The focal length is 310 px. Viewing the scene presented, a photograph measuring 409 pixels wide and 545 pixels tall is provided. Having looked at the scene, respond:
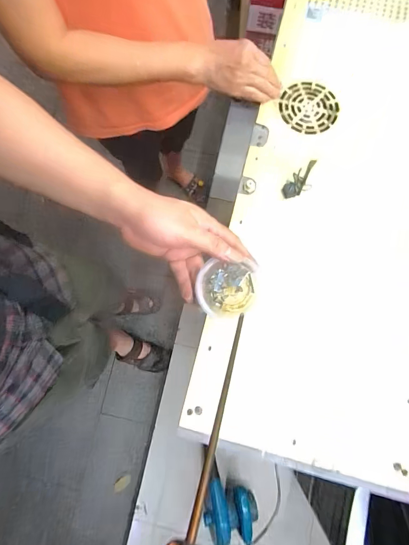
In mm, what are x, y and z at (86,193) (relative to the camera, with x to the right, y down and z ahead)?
(-125, -86, 329)

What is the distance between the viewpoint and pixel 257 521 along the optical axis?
1.021 m

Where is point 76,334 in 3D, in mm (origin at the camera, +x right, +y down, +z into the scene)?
(-277, 132, 684)

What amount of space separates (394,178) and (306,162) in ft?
0.435

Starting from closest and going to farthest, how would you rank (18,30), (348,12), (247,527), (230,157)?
1. (18,30)
2. (348,12)
3. (247,527)
4. (230,157)

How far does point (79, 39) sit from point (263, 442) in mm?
599

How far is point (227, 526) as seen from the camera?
3.247ft

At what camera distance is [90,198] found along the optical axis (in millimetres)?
332

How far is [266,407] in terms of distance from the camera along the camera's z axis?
1.401 ft

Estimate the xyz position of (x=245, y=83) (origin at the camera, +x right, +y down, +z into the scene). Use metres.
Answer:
(0.063, -0.290, 0.458)

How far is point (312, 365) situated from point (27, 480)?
1.378 m

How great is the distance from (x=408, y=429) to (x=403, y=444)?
2.0 cm

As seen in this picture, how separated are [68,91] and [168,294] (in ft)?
2.878

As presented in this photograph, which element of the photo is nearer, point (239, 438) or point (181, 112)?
point (239, 438)

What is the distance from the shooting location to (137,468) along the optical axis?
1.235 metres

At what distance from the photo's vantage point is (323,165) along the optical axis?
46.5 centimetres

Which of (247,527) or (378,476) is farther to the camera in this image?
(247,527)

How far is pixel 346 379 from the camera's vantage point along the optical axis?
42.7 centimetres

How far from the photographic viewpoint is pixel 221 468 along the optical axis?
110.2 centimetres

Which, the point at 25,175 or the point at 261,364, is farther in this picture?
the point at 261,364

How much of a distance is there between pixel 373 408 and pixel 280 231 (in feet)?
0.895

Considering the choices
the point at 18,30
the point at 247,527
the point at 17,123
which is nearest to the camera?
the point at 17,123

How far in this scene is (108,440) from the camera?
1277 mm
